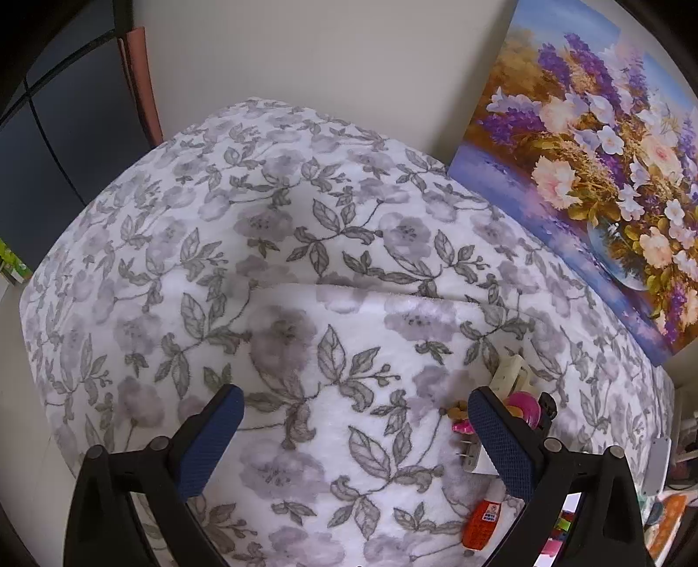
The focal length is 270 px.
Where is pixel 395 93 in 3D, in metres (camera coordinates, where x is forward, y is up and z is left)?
(0.377, 0.332, -0.078)

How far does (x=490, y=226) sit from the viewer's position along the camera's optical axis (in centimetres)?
33.5

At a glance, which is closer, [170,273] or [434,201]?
[170,273]

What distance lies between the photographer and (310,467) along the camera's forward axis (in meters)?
0.180

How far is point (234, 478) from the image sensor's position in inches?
6.53

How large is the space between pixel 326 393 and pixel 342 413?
2.2 cm

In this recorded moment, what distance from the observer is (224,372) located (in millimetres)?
212

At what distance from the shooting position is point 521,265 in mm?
307

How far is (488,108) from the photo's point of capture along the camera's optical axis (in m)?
0.278

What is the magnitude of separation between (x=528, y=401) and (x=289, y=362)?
20.3 cm

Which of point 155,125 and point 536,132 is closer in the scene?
point 536,132

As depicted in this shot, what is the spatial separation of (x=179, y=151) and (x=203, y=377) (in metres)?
0.414

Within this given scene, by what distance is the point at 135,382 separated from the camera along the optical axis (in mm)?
192

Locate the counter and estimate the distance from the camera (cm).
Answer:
[270, 270], 26.8 cm

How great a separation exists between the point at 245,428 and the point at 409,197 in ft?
1.073

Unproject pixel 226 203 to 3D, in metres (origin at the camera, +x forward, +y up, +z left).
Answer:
(0.312, 0.106, 0.158)

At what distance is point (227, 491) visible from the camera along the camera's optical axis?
15.8cm

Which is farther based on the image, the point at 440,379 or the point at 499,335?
the point at 499,335
